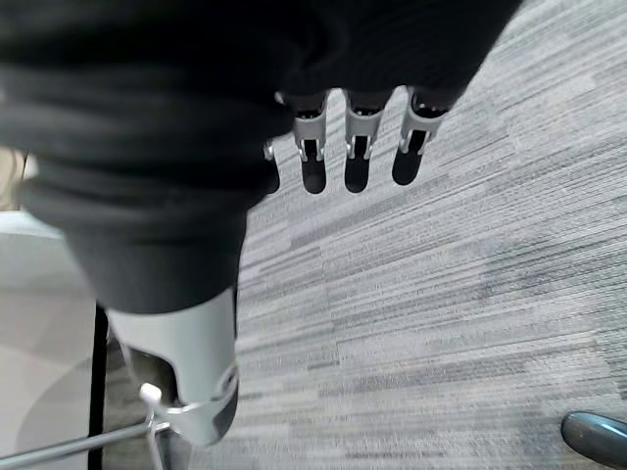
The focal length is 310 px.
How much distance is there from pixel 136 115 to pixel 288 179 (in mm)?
798

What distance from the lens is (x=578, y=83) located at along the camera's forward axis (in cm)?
50.8

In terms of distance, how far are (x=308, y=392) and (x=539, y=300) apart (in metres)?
0.476

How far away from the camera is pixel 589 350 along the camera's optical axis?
0.449 meters

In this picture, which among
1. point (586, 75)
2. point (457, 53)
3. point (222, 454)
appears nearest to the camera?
point (457, 53)

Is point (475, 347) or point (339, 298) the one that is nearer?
point (475, 347)

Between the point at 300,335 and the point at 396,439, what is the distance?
277mm

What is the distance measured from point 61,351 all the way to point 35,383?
0.415ft

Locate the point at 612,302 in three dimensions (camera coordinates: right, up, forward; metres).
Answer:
(0.453, -0.077, 0.443)

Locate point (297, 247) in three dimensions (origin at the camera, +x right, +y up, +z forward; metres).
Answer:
(-0.008, 0.005, 0.768)

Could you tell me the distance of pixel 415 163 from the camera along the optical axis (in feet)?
0.590

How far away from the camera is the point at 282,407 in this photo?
0.716 metres

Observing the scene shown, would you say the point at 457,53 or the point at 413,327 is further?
the point at 413,327

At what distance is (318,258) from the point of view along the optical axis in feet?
2.390

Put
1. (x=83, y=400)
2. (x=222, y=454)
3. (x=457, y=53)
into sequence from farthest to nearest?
(x=83, y=400)
(x=222, y=454)
(x=457, y=53)

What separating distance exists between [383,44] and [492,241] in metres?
0.582

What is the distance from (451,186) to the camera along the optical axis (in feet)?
1.940

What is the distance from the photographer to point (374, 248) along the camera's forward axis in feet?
2.147

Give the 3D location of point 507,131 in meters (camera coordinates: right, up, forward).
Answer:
(0.371, 0.211, 0.554)

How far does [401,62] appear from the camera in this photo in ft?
0.199

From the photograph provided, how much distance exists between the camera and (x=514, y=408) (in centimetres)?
48.8

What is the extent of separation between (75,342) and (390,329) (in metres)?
1.211

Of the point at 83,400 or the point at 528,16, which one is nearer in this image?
the point at 528,16
